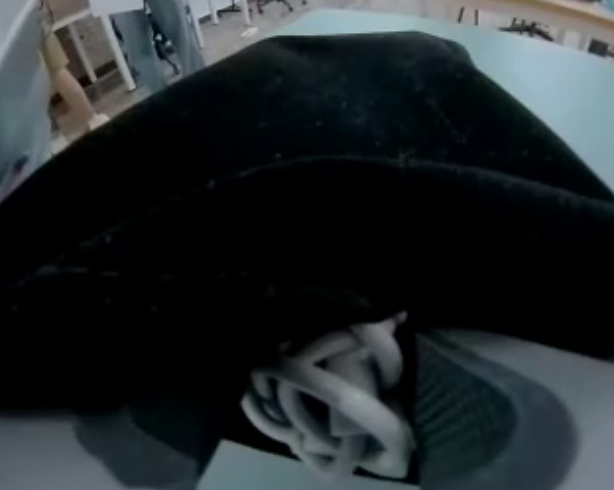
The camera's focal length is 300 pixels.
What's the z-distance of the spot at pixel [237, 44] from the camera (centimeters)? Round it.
225 centimeters
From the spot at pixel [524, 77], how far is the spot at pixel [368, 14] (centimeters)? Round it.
28 centimeters
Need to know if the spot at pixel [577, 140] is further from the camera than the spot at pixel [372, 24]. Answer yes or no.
no
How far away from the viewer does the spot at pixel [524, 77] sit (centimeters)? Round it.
25 centimeters
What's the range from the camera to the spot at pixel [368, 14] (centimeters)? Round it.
38 centimeters
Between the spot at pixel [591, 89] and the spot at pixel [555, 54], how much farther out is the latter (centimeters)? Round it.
5 centimeters
